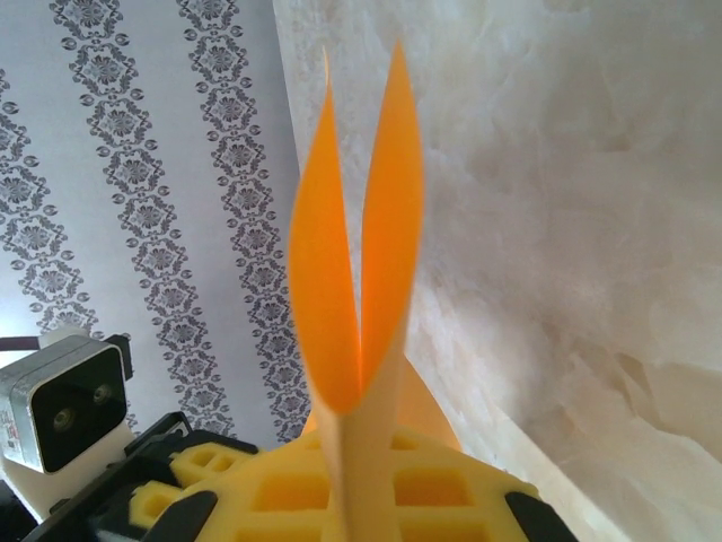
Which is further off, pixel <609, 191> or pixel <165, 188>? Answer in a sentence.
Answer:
My answer is pixel <165, 188>.
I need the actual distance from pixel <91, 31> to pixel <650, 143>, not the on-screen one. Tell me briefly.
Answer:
approx 23.6 in
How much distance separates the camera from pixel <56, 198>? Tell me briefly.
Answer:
21.5 in from the camera.
